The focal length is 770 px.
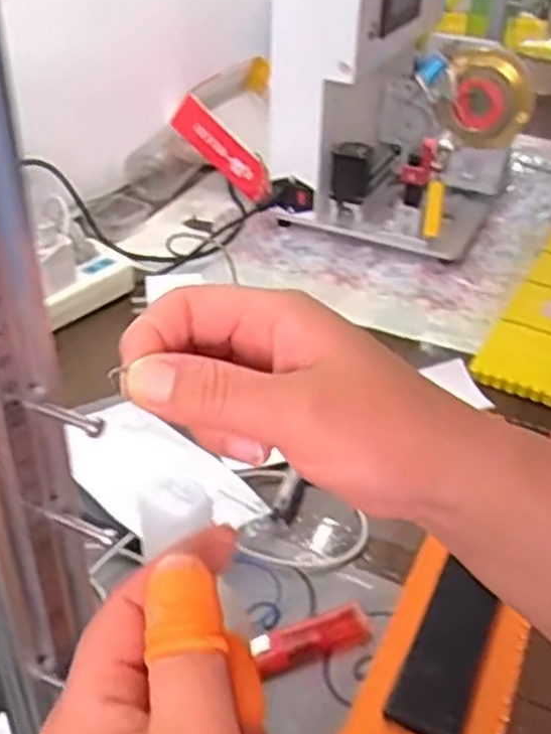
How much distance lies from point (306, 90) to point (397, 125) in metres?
0.236

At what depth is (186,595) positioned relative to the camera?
0.775ft

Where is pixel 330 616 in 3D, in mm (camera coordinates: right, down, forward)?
(35, 156, 492)

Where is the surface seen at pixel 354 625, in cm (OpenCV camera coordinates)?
(5.0, 16.3, 49.6)

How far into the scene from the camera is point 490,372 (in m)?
0.699

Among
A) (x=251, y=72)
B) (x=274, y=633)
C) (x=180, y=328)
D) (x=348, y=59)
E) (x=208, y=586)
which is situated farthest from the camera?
(x=251, y=72)

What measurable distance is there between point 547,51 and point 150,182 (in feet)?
2.847

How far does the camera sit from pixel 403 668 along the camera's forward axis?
451 mm

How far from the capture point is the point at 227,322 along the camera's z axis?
277 millimetres

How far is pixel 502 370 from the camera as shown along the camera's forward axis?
0.698 meters

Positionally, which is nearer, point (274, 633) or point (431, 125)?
point (274, 633)

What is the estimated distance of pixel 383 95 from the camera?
103.1 centimetres

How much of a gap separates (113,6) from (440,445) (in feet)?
2.868

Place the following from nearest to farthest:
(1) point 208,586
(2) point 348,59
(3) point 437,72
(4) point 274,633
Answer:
1. (1) point 208,586
2. (4) point 274,633
3. (2) point 348,59
4. (3) point 437,72

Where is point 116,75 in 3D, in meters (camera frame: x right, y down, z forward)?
(-0.211, -0.386, 1.001)

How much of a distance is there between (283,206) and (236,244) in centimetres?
7.8

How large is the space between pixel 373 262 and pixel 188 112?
0.324 metres

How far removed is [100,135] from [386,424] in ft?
2.791

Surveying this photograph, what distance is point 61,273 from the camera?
2.438ft

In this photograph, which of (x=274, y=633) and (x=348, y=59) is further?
(x=348, y=59)

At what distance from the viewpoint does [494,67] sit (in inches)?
35.80

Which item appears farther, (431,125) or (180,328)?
(431,125)

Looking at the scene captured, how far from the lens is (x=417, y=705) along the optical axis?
43.8cm
